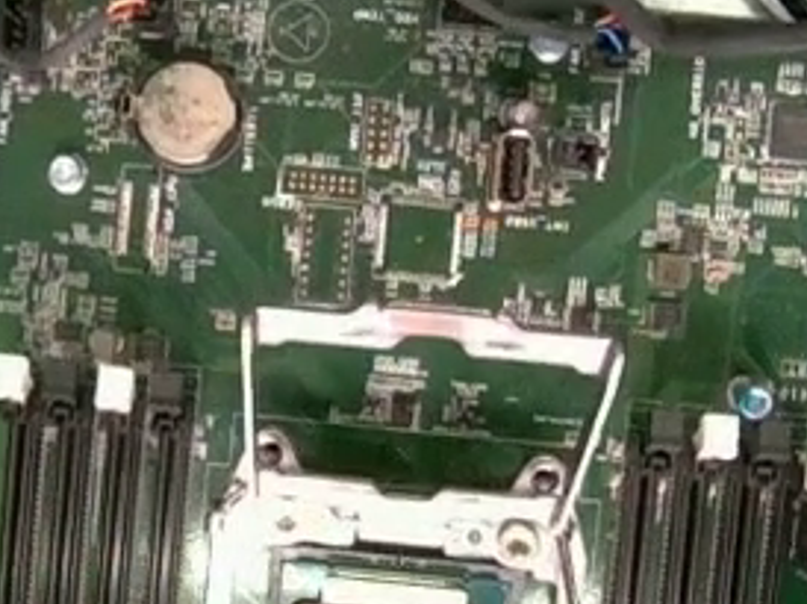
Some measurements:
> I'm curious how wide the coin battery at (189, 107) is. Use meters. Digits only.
0.022
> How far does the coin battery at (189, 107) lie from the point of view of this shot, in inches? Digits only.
9.1
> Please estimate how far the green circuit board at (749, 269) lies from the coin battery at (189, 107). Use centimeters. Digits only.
11.7
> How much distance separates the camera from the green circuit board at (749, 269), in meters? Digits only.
0.235
